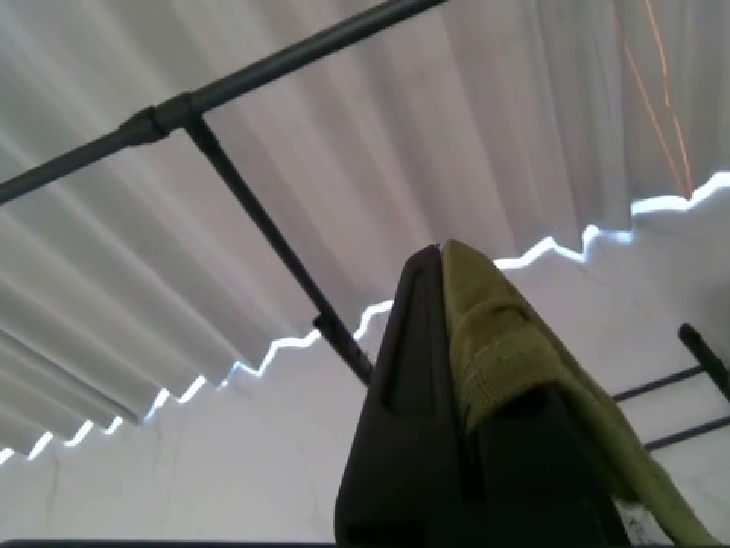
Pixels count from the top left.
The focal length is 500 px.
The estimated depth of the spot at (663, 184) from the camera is 1.53 m.
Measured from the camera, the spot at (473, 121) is 1.33 m away.
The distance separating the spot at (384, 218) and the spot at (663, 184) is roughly 0.92 m.
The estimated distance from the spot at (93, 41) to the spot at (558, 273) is 1.42 m.
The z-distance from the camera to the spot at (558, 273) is 1.58 m.
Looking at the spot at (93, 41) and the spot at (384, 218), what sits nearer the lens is the spot at (93, 41).
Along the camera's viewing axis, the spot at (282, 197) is 1.45 m out.
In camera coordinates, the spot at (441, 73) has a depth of 1.24 m.
